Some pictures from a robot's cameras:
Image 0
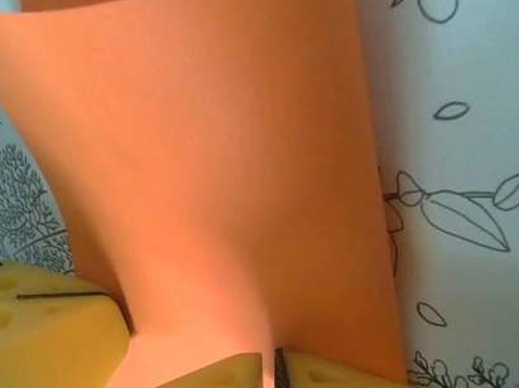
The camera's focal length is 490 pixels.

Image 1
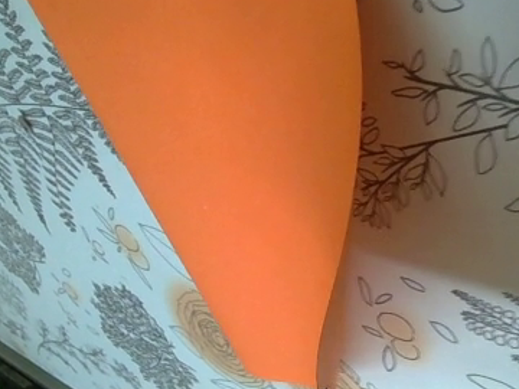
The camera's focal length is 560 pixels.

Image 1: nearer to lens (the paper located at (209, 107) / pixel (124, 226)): the paper located at (209, 107)
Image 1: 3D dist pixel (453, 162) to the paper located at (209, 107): 47 millimetres
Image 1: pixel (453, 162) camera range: 89 millimetres
